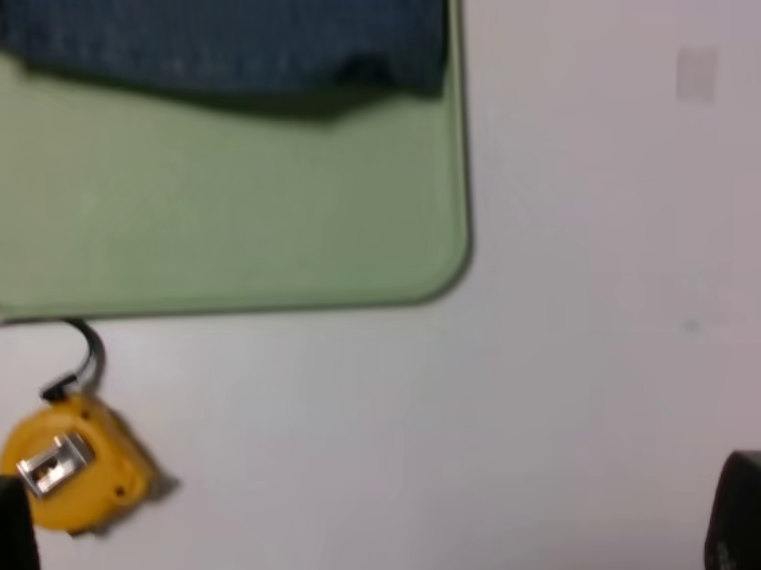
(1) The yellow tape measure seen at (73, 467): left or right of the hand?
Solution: left
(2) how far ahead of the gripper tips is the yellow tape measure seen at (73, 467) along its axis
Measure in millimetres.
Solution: 231
